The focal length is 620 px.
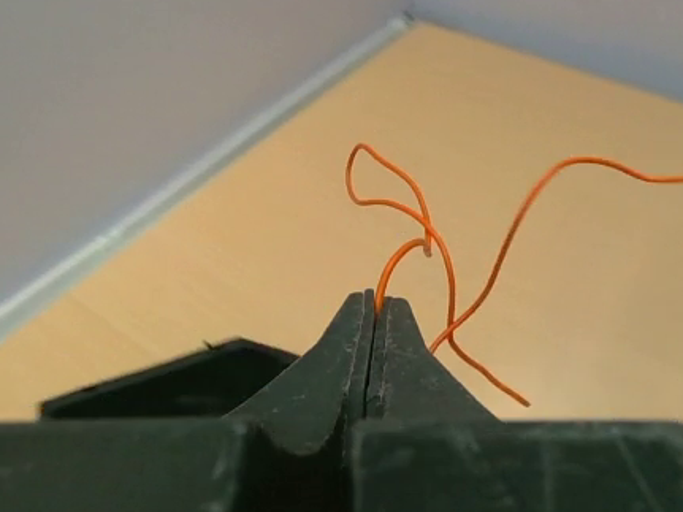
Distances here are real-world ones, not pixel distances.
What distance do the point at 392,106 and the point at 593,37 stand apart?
272mm

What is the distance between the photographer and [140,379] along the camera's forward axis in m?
0.450

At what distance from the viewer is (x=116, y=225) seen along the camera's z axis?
0.666 meters

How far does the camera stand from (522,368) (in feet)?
1.633

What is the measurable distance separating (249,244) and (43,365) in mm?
206

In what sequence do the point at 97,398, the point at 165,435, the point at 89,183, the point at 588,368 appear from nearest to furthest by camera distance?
the point at 165,435, the point at 97,398, the point at 588,368, the point at 89,183

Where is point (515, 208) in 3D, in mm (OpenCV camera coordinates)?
(178, -48, 618)

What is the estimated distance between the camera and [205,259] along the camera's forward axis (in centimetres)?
62.0

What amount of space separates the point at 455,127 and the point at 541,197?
0.147 m

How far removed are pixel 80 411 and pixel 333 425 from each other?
424mm

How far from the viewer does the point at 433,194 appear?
646 mm

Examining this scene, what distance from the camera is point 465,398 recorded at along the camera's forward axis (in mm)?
85

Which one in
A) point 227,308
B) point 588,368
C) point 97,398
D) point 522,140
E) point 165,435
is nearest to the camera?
point 165,435

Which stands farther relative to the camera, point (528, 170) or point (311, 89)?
point (311, 89)

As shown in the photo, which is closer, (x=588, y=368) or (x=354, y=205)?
(x=588, y=368)

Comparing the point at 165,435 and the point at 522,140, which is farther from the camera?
the point at 522,140

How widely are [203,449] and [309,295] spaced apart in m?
0.542

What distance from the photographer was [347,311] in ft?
0.431

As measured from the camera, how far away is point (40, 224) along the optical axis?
1.985ft

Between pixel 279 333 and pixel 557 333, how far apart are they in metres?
0.239

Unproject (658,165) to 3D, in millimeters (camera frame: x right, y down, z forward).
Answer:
(341, -97, 634)

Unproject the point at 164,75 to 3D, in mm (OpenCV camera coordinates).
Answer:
(-176, -181, 632)

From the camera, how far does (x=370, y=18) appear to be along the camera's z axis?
2.769ft
